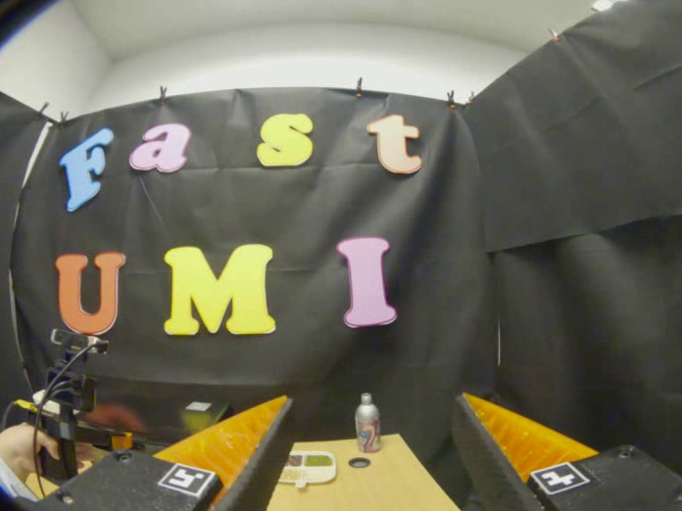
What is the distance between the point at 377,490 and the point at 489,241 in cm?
100.0

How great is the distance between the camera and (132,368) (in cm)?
82.3

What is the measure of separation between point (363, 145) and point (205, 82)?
0.78 meters

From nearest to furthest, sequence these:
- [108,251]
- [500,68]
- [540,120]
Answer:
[540,120]
[108,251]
[500,68]

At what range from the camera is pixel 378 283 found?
102.9 centimetres

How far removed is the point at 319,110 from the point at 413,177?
0.49 metres

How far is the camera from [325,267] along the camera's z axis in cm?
103.7

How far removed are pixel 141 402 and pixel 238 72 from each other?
143.3cm

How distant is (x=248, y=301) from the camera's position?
0.98 m

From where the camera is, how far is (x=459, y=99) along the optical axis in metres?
1.29

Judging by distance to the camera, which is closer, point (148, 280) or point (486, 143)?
point (148, 280)

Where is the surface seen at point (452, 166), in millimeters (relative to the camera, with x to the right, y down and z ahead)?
(435, -410, 1165)

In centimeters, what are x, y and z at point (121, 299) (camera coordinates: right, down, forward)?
(-74.3, 14.6, 86.5)

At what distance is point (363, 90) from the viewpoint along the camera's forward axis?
119.1 cm

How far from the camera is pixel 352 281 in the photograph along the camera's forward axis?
3.351 feet

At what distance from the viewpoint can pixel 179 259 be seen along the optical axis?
94.6 centimetres

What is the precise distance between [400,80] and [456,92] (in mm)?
286

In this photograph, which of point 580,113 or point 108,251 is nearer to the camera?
point 580,113

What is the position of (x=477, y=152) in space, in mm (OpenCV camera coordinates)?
(547, -493, 1146)

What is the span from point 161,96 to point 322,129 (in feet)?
2.42

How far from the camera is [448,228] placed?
1.11m

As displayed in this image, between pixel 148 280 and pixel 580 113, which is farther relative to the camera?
pixel 148 280

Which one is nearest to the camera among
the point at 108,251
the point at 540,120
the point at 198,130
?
the point at 540,120
